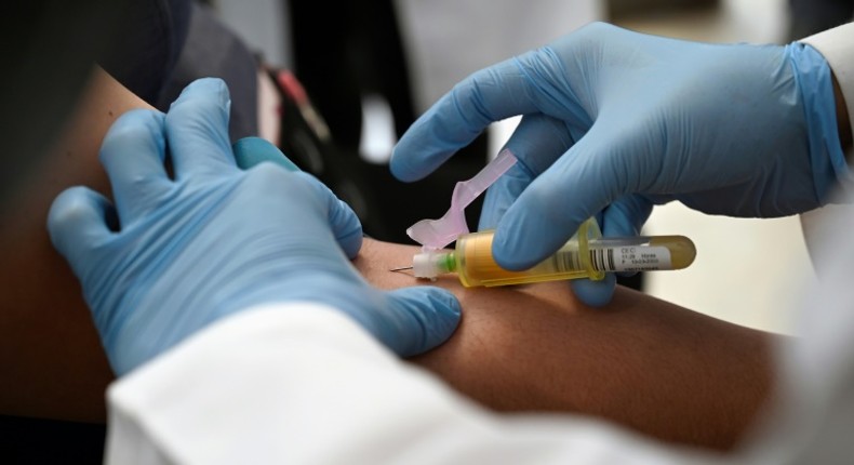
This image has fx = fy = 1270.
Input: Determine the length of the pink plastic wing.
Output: I'd say 49mm.
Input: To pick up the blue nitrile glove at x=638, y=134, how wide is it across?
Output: About 100mm.
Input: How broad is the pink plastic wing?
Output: Roughly 12mm.
